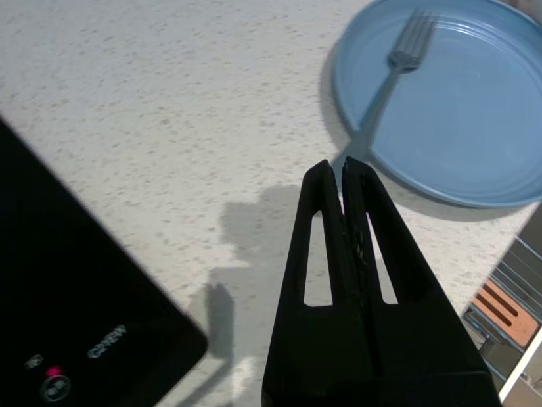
[INFO] the wide light-blue round plate at (x=478, y=120) z-depth (inches): 12.0
[INFO] depth to the slim silver-grey metal fork at (x=392, y=81) (inches): 12.3
[INFO] counter pixel: (x=150, y=108)
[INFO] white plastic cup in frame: no
